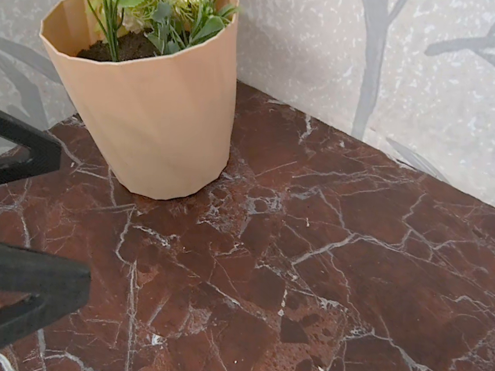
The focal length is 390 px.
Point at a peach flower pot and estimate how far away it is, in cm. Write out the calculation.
Position in the image: (155, 107)
Opposite edges: (65, 88), (234, 113)
Span in pixels = sqrt((234 - 65)^2 + (113 - 88)^2) = 171 px
Physical span: about 17.0 cm
Depth = focal length * physical span / span in pixels = 390 * 17.0 / 171 = 38.8 cm
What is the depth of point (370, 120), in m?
0.54
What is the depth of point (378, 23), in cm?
46.1
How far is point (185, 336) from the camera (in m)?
0.37
